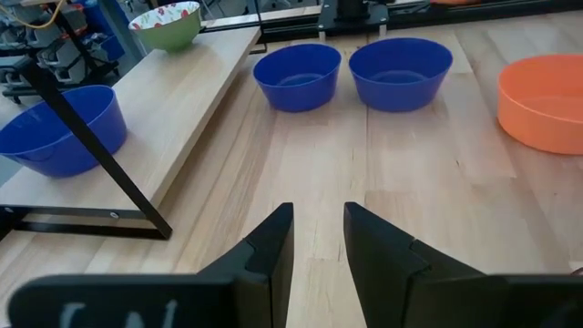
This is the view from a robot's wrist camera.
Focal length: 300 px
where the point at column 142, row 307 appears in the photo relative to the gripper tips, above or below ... below
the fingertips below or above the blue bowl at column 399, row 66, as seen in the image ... below
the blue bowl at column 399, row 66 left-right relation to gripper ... right
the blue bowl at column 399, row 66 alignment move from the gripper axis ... right by 14.0 centimetres; up by 4.8 centimetres
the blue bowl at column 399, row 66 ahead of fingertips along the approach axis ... 35.1 centimetres
